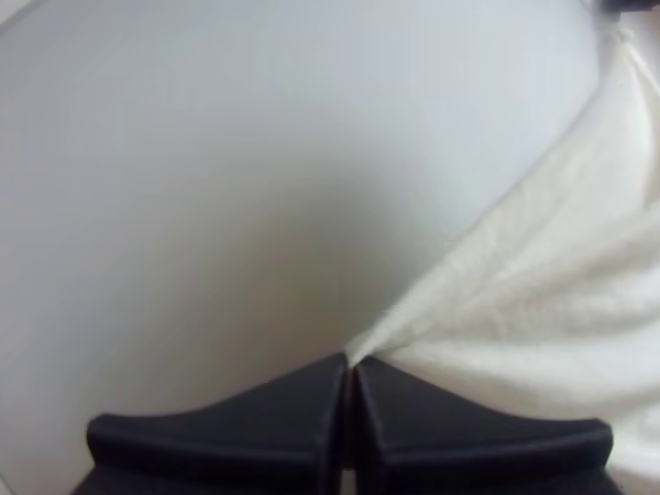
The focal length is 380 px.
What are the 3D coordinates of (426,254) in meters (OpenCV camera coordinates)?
(0.159, 0.011, 0.616)

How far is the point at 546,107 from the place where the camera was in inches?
27.34

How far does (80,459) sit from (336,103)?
0.766 meters

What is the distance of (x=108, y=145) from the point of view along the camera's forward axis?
21.06 inches

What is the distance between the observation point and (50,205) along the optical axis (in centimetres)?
51.2

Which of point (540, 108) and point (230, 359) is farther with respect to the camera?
point (540, 108)

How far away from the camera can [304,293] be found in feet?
1.891

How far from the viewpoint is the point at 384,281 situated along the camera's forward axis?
60.0 cm

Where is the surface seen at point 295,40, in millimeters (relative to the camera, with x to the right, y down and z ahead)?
(-64, -366, 598)

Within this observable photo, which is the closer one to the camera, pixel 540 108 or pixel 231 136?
pixel 231 136

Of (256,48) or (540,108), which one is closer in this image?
(256,48)

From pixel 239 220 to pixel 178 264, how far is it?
11.5cm

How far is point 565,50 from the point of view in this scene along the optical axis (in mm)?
729

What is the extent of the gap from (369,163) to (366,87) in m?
0.141

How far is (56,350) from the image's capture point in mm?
498

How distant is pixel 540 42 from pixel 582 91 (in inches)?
6.30

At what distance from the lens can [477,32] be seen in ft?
2.210

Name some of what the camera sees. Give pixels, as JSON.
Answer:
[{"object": "cloth", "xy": [571, 281]}]
